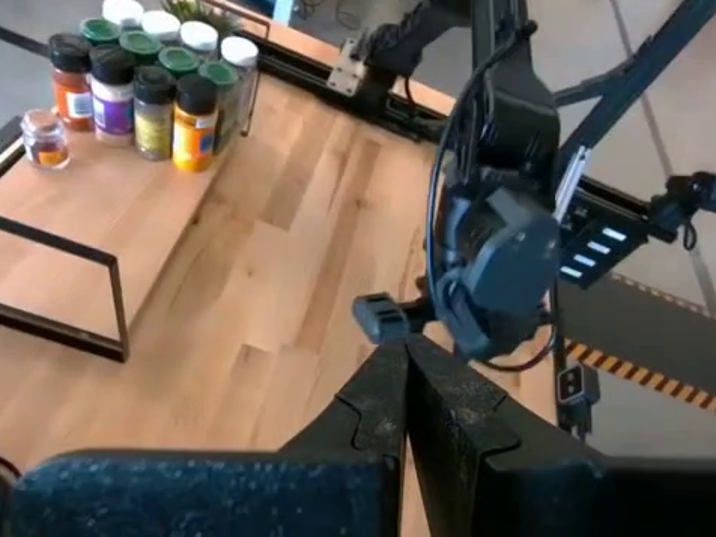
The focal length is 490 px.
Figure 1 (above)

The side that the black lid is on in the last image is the left.
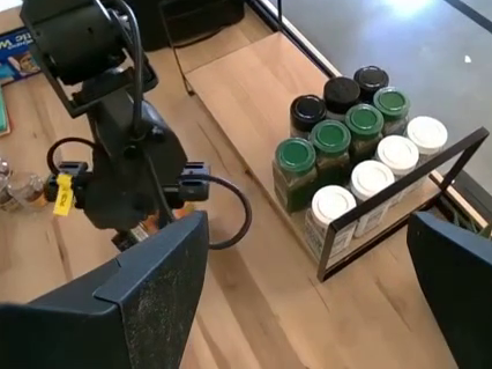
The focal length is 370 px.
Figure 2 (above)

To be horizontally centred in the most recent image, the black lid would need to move left.
